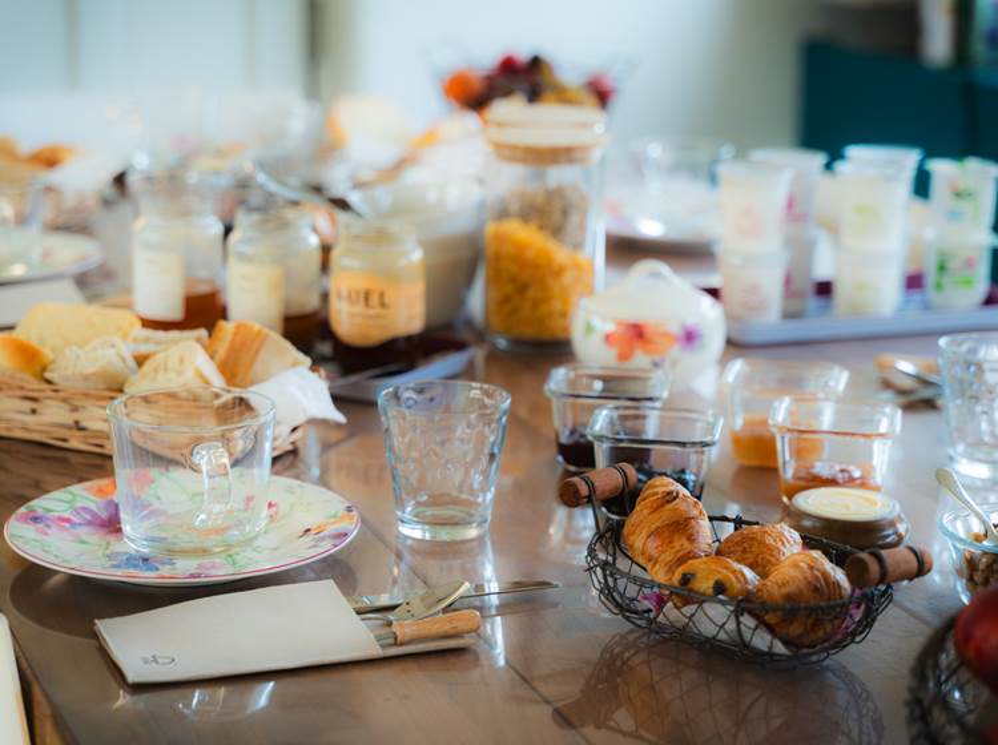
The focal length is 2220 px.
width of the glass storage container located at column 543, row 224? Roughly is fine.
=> A grasp on the glass storage container located at column 543, row 224 requires a jaw opening of about 0.1 metres.
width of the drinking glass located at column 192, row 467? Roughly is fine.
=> A grasp on the drinking glass located at column 192, row 467 requires a jaw opening of about 0.1 metres.
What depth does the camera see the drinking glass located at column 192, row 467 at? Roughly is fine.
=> From the viewpoint of this photo, the drinking glass located at column 192, row 467 is 1.4 metres away.
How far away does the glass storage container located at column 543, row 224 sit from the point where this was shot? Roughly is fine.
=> Relative to the camera, the glass storage container located at column 543, row 224 sits at a depth of 2.0 metres.
